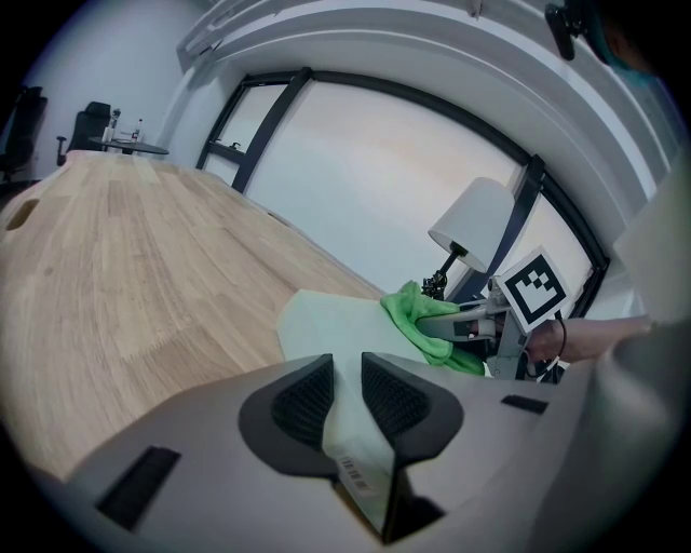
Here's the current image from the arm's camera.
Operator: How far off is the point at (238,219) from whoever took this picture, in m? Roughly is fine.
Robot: Its depth is about 0.36 meters.
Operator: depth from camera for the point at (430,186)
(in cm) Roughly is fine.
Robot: The point at (430,186) sits about 72 centimeters away.
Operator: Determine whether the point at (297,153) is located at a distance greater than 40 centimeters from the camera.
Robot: yes
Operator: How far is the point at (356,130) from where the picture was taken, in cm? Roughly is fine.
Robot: Approximately 77 centimeters.
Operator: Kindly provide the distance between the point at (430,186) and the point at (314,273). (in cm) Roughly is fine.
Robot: Roughly 78 centimeters.
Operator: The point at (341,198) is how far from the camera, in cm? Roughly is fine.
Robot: Maybe 87 centimeters.
